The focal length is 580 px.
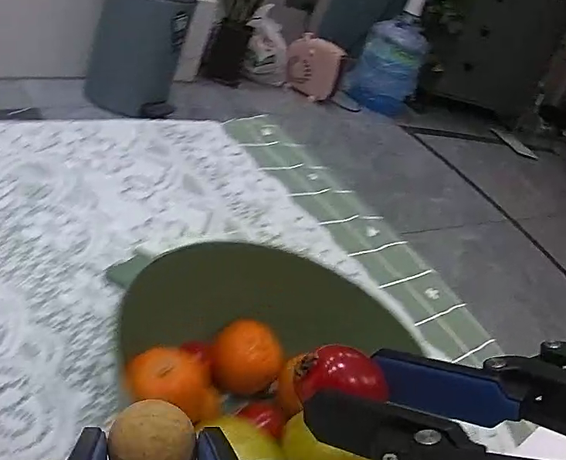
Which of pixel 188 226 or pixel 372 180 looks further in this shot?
pixel 372 180

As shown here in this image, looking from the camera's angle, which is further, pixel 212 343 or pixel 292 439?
pixel 212 343

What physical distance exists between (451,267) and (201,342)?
4.601 ft

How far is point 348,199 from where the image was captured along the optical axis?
0.683 metres

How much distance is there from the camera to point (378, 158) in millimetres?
2073

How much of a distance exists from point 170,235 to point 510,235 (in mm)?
1849

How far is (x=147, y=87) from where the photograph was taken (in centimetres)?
156.6

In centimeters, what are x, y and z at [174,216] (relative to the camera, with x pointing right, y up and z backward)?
(-9.6, 1.2, -50.6)

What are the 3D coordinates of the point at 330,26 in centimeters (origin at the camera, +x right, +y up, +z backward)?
(24.4, 92.4, -252.8)

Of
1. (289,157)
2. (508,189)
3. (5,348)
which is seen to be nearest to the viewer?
(5,348)

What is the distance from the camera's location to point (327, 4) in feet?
8.034

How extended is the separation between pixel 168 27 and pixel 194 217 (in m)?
1.112

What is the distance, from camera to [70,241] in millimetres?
425

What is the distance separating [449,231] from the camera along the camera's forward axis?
182.7cm

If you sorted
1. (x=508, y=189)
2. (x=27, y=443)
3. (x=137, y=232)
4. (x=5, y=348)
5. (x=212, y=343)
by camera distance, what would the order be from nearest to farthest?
(x=27, y=443)
(x=5, y=348)
(x=212, y=343)
(x=137, y=232)
(x=508, y=189)

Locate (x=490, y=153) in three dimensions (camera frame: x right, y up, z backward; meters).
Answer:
(1.093, 0.414, -2.866)

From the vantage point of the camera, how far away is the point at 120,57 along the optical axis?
59.14 inches

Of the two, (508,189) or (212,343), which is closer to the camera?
(212,343)

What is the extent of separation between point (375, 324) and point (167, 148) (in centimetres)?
32.9

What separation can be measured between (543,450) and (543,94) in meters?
4.000

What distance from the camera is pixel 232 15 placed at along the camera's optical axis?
197.7cm

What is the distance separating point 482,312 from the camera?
59.50 inches

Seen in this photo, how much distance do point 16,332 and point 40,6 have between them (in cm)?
139.0
